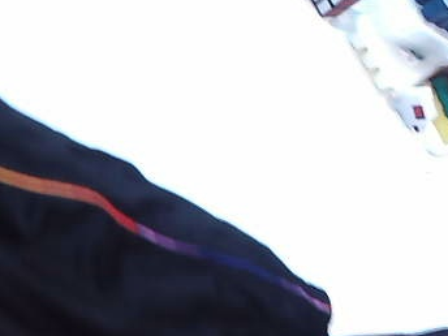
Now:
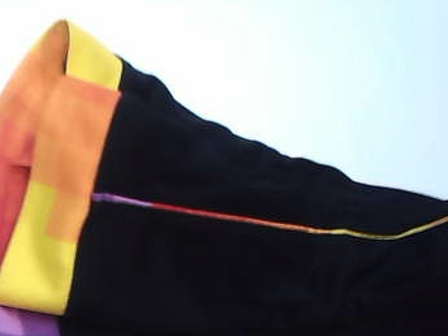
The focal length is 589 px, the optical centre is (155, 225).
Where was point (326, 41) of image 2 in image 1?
[219, 113]
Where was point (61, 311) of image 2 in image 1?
moved
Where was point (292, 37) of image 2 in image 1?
[188, 107]
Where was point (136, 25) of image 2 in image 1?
[43, 87]
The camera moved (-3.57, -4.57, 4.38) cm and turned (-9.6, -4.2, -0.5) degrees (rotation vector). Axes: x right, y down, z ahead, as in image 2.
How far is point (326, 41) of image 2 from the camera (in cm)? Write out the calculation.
Match in image 1: (219, 113)
Lens distortion: small
Corrected for the turn = (219, 113) rotated by (9.6, 4.2, 0.5) degrees = (269, 5)
Shift in x = 269 - 326 = -57 px
Pixels from centre = 269 - 155 = 114 px
Depth = (focal length * move right - pixels from centre * move ahead) / shift = (589 * (-3.57) - 114 * 4.38) / (-57) = (-2102.73 - 499.32) / (-57) = -2602.05 / (-57) = 45.7 cm
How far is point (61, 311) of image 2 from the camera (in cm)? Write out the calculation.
Match in image 1: it moved, so can't triangulate
Depth: about 25.4 cm
